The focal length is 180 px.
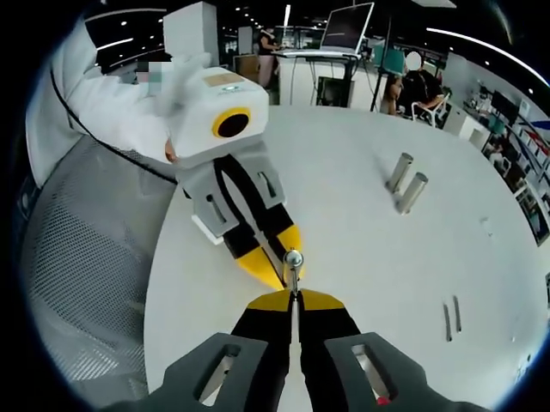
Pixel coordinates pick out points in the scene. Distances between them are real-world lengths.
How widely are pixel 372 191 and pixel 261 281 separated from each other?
0.199 metres

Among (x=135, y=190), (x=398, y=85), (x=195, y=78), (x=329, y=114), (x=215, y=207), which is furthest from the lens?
(x=398, y=85)

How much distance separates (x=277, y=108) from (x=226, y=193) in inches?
15.80

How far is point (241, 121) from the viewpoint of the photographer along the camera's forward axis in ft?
0.346

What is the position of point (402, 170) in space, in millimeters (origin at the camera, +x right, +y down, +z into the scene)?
(168, -57, 221)

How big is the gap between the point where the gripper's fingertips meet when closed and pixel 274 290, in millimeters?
44

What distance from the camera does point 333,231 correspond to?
0.679 feet

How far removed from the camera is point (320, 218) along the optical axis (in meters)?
0.218

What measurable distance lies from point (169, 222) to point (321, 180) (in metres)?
0.224

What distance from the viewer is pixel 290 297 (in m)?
0.102

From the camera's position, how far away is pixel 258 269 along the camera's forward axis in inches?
5.27

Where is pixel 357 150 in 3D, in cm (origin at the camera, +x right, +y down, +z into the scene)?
(13.6, -11.4, 31.9)

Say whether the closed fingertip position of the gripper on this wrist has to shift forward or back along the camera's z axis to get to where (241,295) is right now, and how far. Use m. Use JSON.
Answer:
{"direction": "forward", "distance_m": 0.034}

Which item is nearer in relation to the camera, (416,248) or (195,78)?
(195,78)

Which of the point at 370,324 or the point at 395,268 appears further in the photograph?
the point at 395,268

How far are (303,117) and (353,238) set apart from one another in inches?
13.24

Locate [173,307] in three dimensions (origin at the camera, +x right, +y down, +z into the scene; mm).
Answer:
(-118, 102, 142)

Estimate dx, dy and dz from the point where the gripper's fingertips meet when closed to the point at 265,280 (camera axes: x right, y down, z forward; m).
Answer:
(-0.020, -0.006, 0.010)

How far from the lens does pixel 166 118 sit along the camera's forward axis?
0.317 ft

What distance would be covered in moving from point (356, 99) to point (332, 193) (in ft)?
6.876

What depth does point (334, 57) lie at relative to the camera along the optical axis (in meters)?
0.424

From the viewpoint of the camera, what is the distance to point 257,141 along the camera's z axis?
0.150 m

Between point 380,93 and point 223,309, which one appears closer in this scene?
point 223,309

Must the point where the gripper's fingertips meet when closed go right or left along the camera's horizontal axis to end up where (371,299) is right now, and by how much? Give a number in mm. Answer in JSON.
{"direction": "right", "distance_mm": 83}

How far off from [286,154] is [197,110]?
0.227 meters

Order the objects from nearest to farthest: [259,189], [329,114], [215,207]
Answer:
[215,207]
[259,189]
[329,114]

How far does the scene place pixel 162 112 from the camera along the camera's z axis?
0.297 feet
